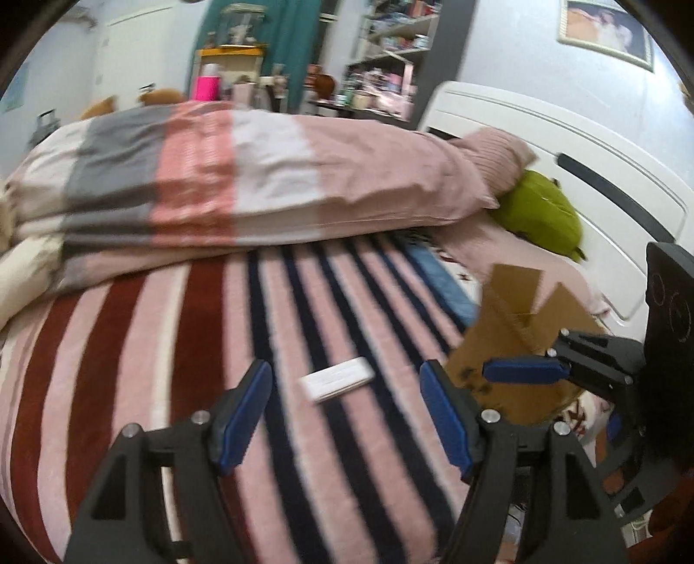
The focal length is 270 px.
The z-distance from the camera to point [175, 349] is 28.6 centimetres.
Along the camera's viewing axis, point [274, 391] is 28.6 centimetres out.
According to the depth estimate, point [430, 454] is 25.7 centimetres from the camera.
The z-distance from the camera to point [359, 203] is 50.6 centimetres.
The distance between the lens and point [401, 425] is 28.3 centimetres.
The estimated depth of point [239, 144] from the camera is 42.9 centimetres.
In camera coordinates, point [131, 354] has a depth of 25.5 centimetres.
